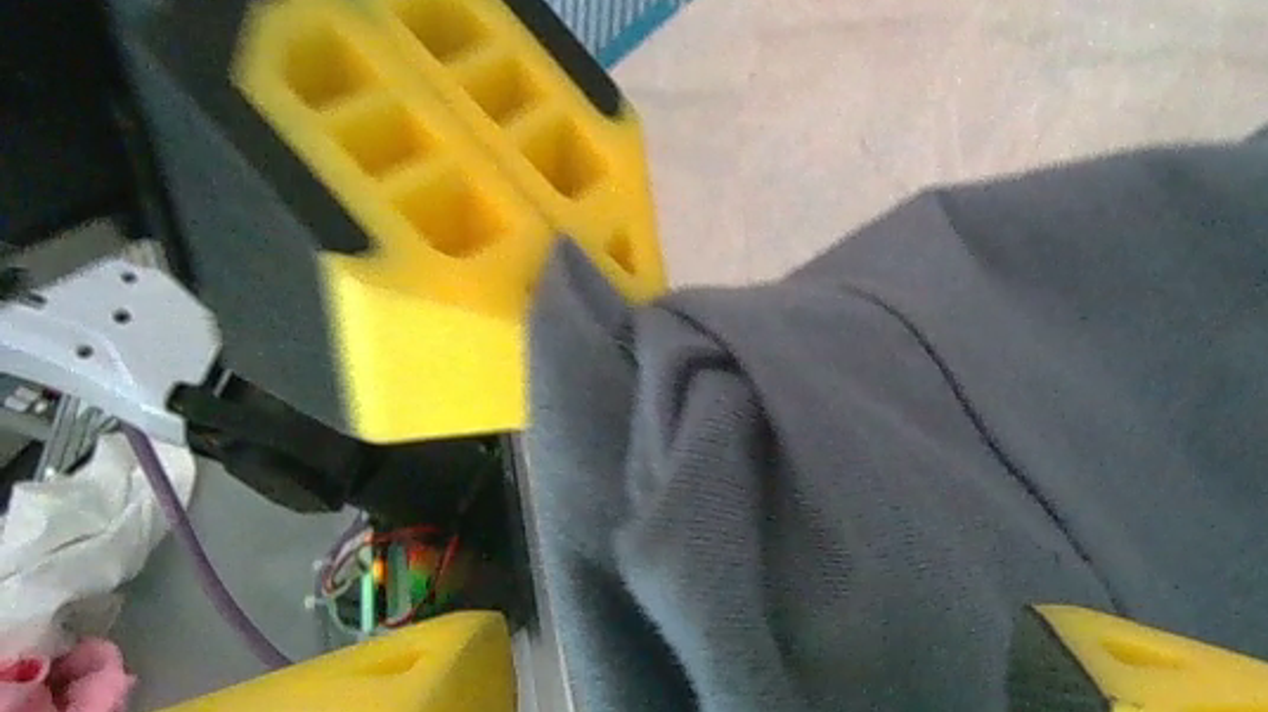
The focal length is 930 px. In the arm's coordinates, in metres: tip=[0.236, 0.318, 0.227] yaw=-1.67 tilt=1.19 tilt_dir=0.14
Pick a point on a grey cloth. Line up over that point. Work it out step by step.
Grey cloth: at (947, 519)
Spot straight below the gripper: (806, 682)
Gap right in the picture ≈ 0.013 m
Gap up in the picture ≈ 0.022 m
Picture right, in the arm's axes = (cos(yaw), sin(yaw)) = (cos(-1.67), sin(-1.67)) = (-0.099, -0.995)
Picture up, in the arm's axes = (-sin(yaw), cos(yaw)) = (0.995, -0.099)
Move = gap right × picture right + gap up × picture up = 0.013 × (-0.099, -0.995) + 0.022 × (0.995, -0.099) = (0.021, -0.015) m
Target = tip + move = (0.236, 0.318) + (0.021, -0.015) = (0.257, 0.303) m
Length of the move = √(0.021² + (-0.015)²) = 0.026 m
Already lined up (within 0.02 m)? 0.026 ≥ 0.02, so no
